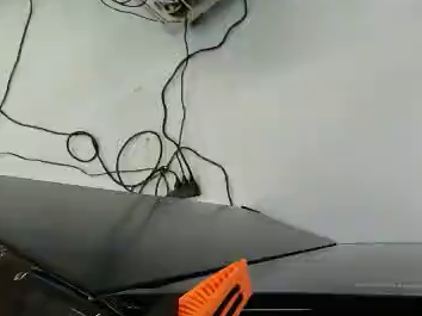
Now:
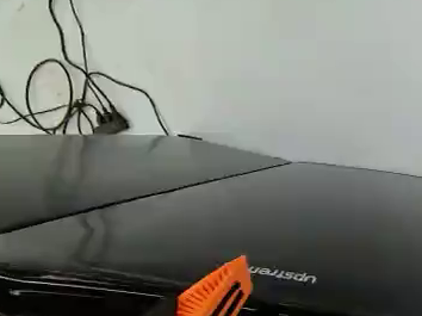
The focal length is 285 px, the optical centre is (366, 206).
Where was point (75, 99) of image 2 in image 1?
[161, 165]
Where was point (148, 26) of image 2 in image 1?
[240, 119]
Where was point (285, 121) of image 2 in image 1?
[338, 205]
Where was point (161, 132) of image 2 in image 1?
[226, 203]
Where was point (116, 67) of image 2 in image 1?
[204, 146]
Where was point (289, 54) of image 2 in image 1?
[351, 152]
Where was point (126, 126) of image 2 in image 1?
[198, 194]
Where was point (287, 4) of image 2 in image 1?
[356, 115]
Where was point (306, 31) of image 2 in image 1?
[369, 137]
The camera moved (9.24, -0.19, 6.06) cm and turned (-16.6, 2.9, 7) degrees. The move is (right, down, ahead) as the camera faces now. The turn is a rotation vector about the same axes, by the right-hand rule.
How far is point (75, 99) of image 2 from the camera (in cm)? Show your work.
Match in image 1: (161, 165)
Lens distortion: too large to triangulate
Estimated depth ≈ 97.4 cm
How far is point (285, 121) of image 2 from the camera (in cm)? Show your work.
Match in image 1: (338, 205)
Lens distortion: small
With the camera's turn undone = (338, 205) rotated by (16.6, -2.9, -7) degrees = (317, 124)
Shift in x = 317 - 285 = 32 px
Pixels from centre = 317 - 366 = -49 px
Depth = (focal length · move right - pixels from centre · move ahead) / shift = (285 · 9.24 - (-49) · 6.06) / 32 = (2633.4 - (-296.94)) / 32 = 2930.34 / 32 = 91.6 cm
